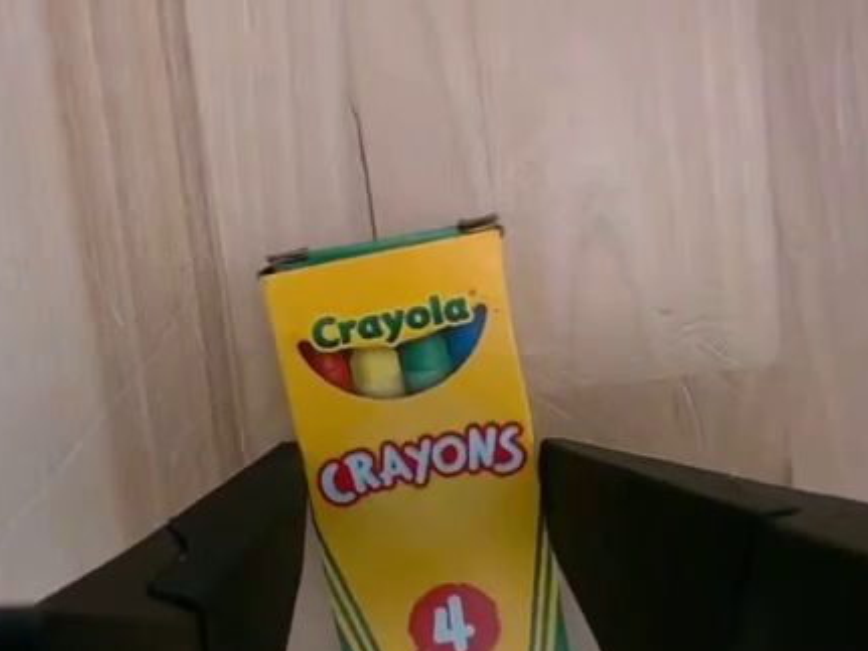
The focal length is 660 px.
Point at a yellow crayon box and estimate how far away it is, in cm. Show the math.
Pixel: (387, 305)
Edge pixels: (313, 506), (537, 470)
Apparent span = sqrt((537 - 313)^2 + (506 - 470)^2) = 227 px
True span: about 3.5 cm
Depth = focal length * true span / apparent span = 660 * 3.5 / 227 = 10.2 cm
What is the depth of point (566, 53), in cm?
10.6
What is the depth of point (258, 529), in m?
0.076
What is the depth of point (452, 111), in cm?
10.7
